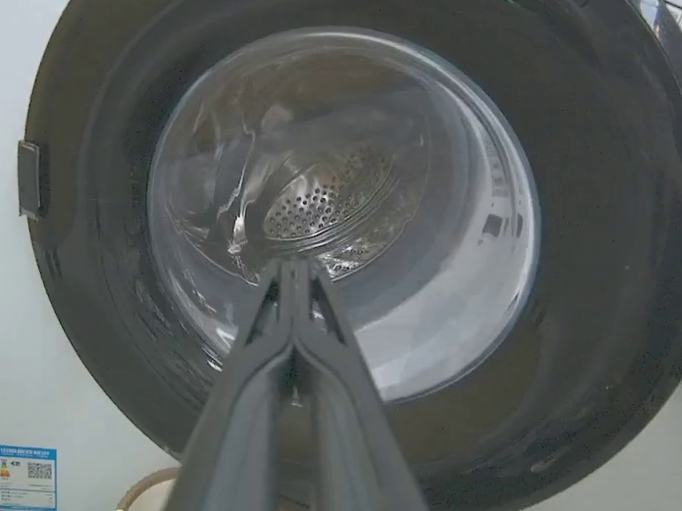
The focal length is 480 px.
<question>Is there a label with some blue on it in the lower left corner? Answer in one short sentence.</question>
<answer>Yes, there is a blue and white label in the lower left corner.</answer>
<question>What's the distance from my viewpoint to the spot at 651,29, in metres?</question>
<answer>0.266m</answer>
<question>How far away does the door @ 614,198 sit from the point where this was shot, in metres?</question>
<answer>0.321m</answer>
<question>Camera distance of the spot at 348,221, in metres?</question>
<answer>0.512m</answer>
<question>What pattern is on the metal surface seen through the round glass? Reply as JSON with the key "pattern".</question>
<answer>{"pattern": "small round holes"}</answer>
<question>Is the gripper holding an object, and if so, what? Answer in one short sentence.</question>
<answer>The gripper doesn't appear to be holding anything.</answer>
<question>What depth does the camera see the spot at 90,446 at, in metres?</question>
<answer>0.532m</answer>
